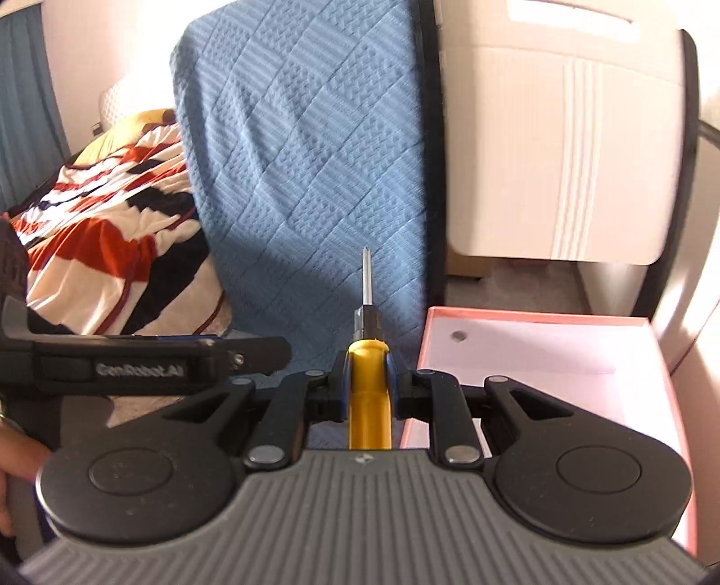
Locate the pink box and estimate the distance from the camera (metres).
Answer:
[540, 355], 0.399 metres

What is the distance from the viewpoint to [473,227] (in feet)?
1.18

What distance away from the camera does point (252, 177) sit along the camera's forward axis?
41.8 centimetres

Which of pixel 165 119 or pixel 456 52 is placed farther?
pixel 165 119

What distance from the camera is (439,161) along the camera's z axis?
324 mm

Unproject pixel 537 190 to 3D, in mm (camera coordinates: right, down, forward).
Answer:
(185, -96, 318)

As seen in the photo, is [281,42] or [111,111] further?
[111,111]

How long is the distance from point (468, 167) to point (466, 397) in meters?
0.29

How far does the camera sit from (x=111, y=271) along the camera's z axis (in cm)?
39.2

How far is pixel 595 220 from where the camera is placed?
314 millimetres

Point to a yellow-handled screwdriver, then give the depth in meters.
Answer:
[368, 383], 0.118 meters

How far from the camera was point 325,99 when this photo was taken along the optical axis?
1.100ft

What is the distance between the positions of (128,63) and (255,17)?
5.592 ft

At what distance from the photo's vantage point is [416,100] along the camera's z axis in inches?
11.81

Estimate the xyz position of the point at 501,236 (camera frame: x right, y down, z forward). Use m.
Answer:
(0.155, -0.049, 0.356)

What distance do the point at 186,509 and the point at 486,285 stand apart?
1195mm

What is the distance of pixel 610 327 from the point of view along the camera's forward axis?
1.121 ft

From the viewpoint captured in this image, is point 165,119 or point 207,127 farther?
point 165,119

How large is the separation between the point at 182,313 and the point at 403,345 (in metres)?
0.35
